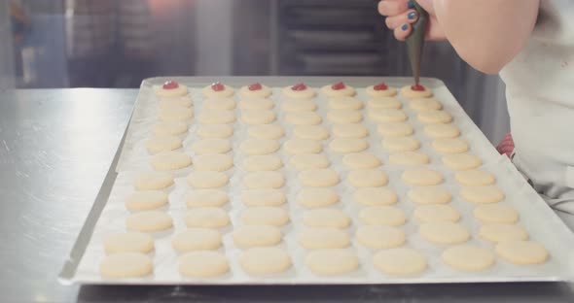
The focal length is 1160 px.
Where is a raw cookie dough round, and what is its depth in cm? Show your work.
Location: (468, 257)
Opposite edges: (442, 255), (493, 259)
Apparent size = sqrt((493 - 442)**2 + (259 - 255)**2) = 51 px
Physical size ~ 4.5 cm
Depth = focal length * physical size / apparent size = 1160 * 4.5 / 51 = 102.4 cm
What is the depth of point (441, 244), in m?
1.053
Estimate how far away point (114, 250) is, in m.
1.025
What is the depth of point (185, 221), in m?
1.094
